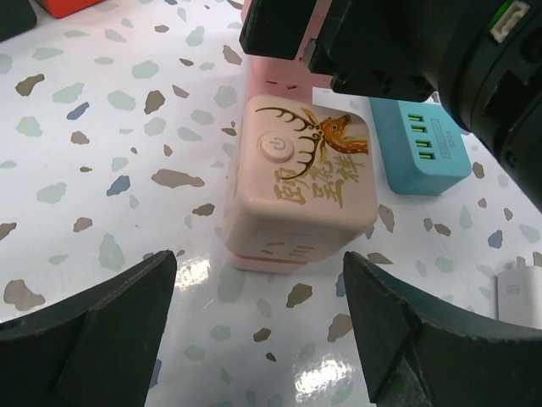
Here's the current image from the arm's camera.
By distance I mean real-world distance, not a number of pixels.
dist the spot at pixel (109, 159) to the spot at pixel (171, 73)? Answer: Approximately 80 millimeters
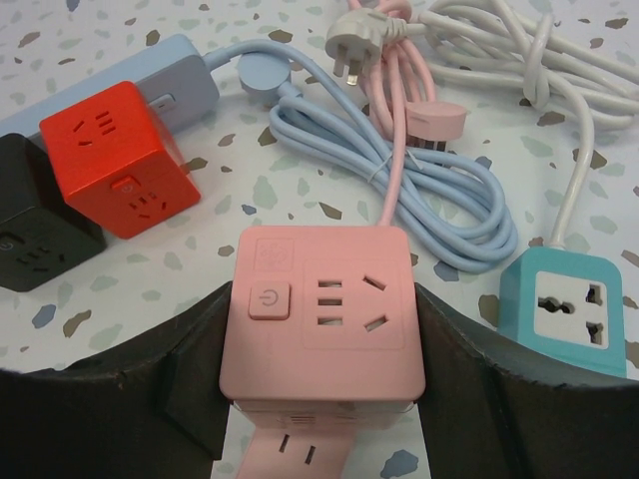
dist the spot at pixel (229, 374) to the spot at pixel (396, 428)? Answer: Approximately 123 millimeters
